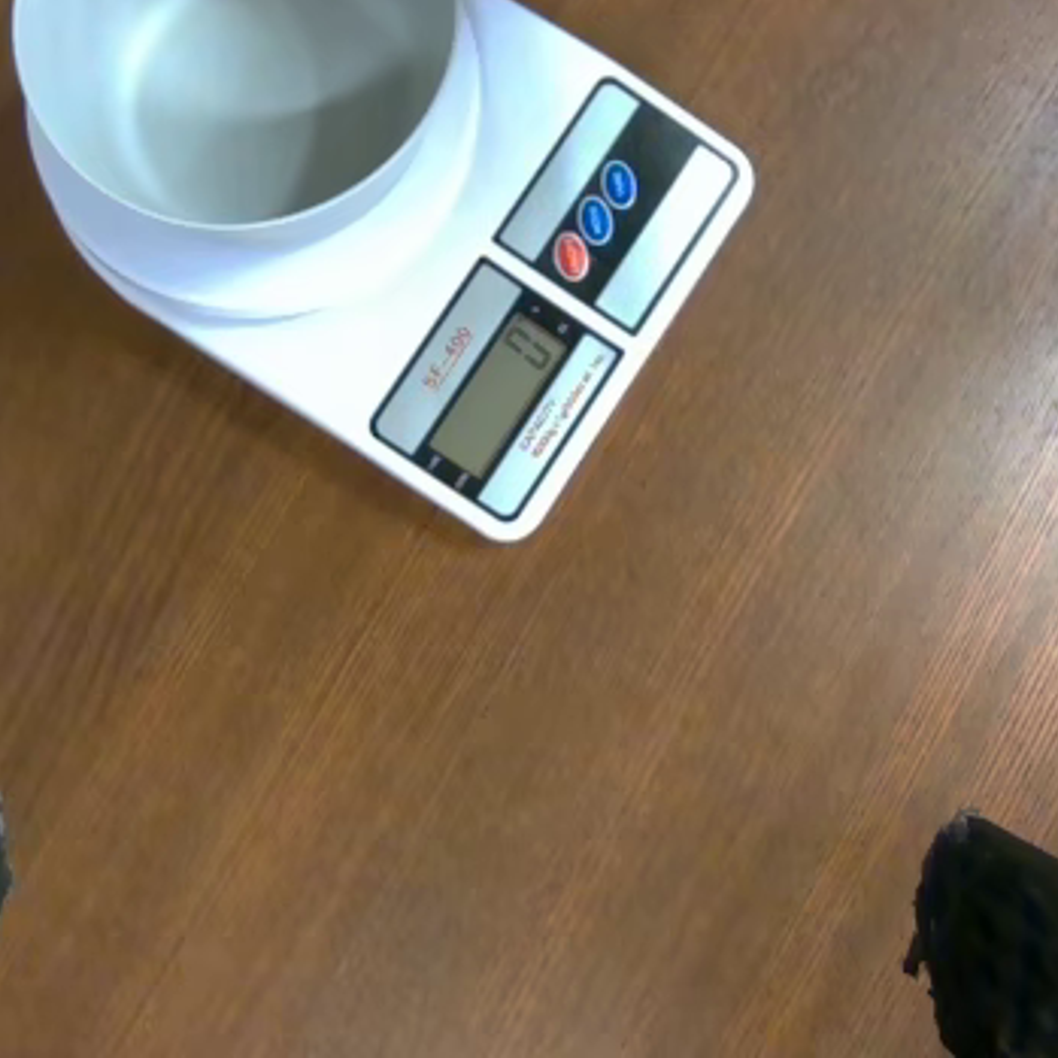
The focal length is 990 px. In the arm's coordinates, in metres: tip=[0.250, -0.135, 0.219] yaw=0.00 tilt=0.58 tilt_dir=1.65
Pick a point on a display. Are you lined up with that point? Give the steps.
Display: pixel (498, 392)
Spot straight below the gripper: (508, 702)
Error right in the image ≈ -0.004 m
Error up in the image ≈ 0.098 m
Image right, in the arm's axes = (cos(yaw), sin(yaw)) = (cos(0.00), sin(0.00)) = (1.000, 0.000)
Image up, in the arm's axes = (-sin(yaw), cos(yaw)) = (0.000, 1.000)
Move = error right × image right + error up × image up = -0.004 × (1.000, 0.000) + 0.098 × (0.000, 1.000) = (-0.004, 0.098) m
Goal = tip + move = (0.250, -0.135) + (-0.004, 0.098) = (0.246, -0.037) m
Length of the move = √((-0.004)² + 0.098²) = 0.098 m
Lined up (within 0.02 m)? 0.098 ≥ 0.02, so no
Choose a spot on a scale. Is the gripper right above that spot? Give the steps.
Scale: pixel (498, 289)
Spot straight below the gripper: (508, 702)
Error right in the image ≈ -0.004 m
Error up in the image ≈ 0.132 m
Image right, in the arm's axes = (cos(yaw), sin(yaw)) = (cos(0.00), sin(0.00)) = (1.000, 0.000)
Image up, in the arm's axes = (-sin(yaw), cos(yaw)) = (0.000, 1.000)
Move = error right × image right + error up × image up = -0.004 × (1.000, 0.000) + 0.132 × (0.000, 1.000) = (-0.004, 0.132) m
Goal = tip + move = (0.250, -0.135) + (-0.004, 0.132) = (0.246, -0.003) m
Length of the move = √((-0.004)² + 0.132²) = 0.132 m
Lined up (within 0.02 m)? 0.132 ≥ 0.02, so no
